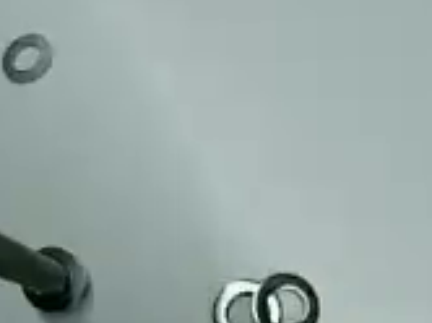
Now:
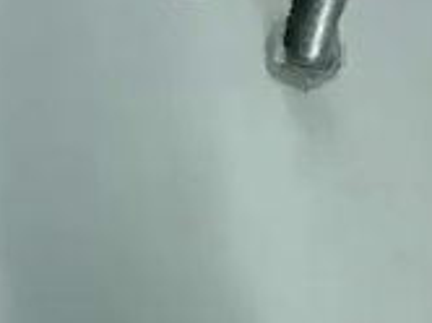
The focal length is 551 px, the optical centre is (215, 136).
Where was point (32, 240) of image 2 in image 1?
out of view
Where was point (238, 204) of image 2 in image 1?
out of view
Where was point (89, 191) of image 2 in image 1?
out of view
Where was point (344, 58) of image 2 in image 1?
out of view
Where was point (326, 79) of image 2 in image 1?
out of view
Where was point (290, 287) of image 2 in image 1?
[114, 41]
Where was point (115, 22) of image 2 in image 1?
out of view
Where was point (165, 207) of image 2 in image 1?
out of view
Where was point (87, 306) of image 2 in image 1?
out of view
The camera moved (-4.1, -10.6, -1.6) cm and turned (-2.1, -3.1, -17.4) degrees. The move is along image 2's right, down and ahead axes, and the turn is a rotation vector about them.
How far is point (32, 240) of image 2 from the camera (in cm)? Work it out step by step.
Same point in image 1: out of view, so can't triangulate
Depth by eye: about 21.2 cm
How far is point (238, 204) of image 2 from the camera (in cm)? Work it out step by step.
Same point in image 1: out of view, so can't triangulate
Depth by eye: about 21.7 cm
